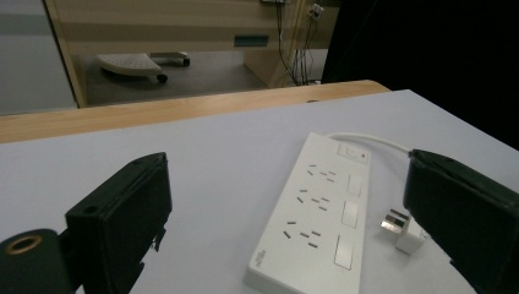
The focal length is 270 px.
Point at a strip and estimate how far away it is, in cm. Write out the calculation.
Location: (317, 214)
Edges: (273, 210), (365, 219)
Size in pixels = √((365 - 273)² + (219 - 210)²) = 92 px
Real size ≈ 8.9 cm
Depth = focal length × real size / size in pixels = 270 × 8.9 / 92 = 26.1 cm
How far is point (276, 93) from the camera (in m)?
0.530
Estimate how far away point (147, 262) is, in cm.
21.6
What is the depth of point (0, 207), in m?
0.235
